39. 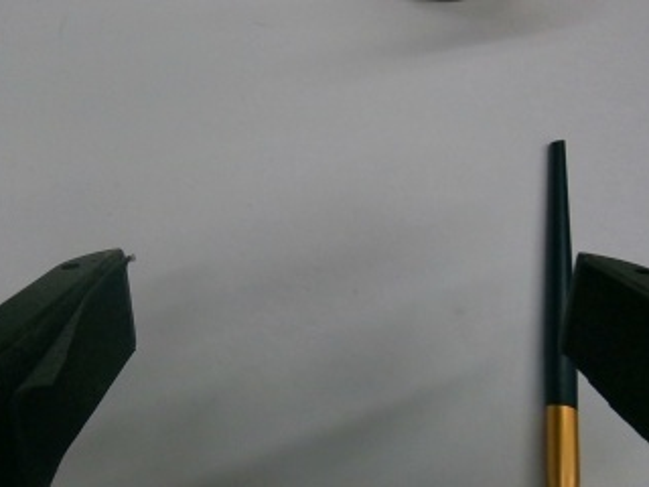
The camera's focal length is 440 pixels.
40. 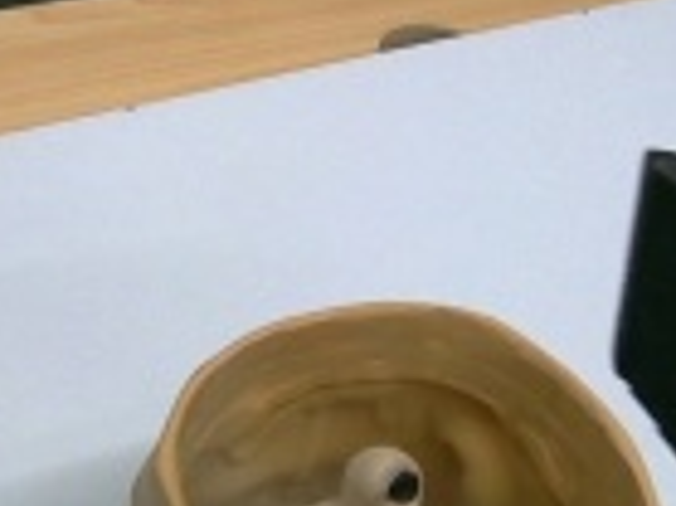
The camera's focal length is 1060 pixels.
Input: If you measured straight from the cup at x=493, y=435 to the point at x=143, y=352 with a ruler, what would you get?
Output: approximately 10.4 centimetres
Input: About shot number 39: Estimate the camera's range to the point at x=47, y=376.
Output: approximately 6.1 centimetres
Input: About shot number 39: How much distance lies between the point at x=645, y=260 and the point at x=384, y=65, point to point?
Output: approximately 12.4 centimetres
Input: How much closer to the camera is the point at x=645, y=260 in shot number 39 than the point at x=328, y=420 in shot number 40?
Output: 4.1 centimetres
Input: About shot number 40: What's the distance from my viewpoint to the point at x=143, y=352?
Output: approximately 26.7 centimetres
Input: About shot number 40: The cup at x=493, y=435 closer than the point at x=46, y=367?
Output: yes
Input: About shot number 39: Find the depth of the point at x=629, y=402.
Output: approximately 7.9 centimetres
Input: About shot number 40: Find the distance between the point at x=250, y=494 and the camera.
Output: approximately 18.7 centimetres
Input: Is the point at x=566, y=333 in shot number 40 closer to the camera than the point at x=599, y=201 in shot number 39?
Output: no
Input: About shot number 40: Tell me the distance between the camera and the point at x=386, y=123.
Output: approximately 35.9 centimetres
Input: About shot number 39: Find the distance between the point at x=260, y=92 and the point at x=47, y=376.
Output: approximately 13.8 centimetres
